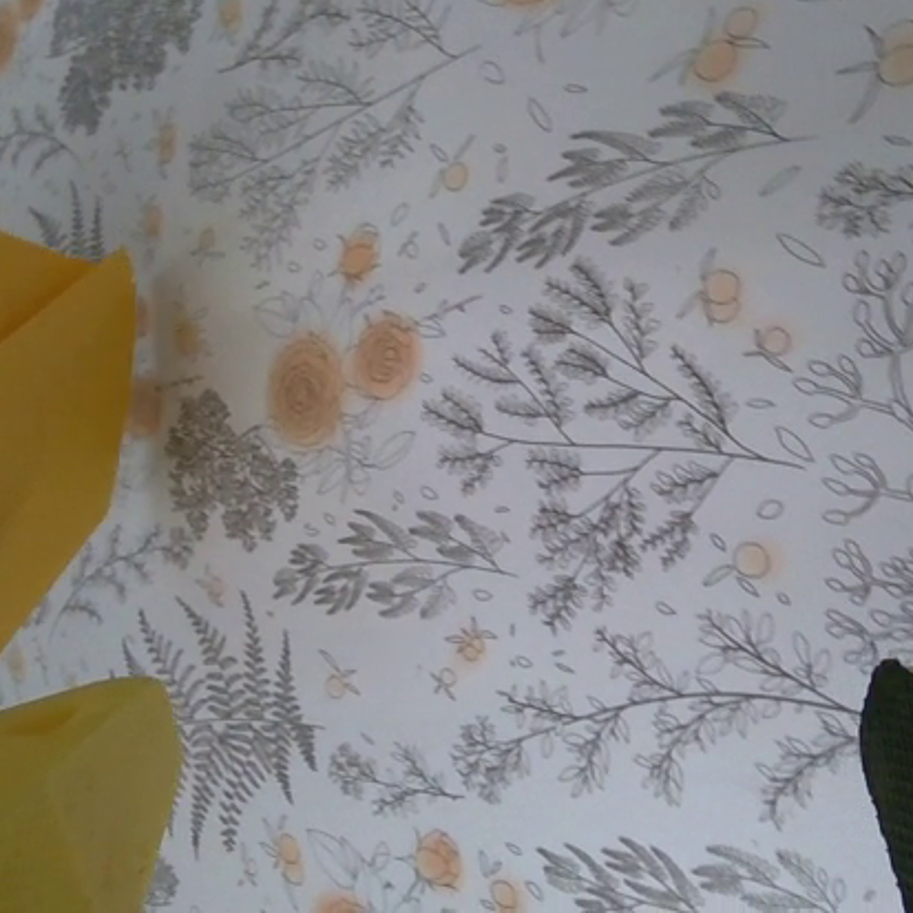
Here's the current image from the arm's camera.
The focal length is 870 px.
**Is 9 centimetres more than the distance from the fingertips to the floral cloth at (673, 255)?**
Nope.

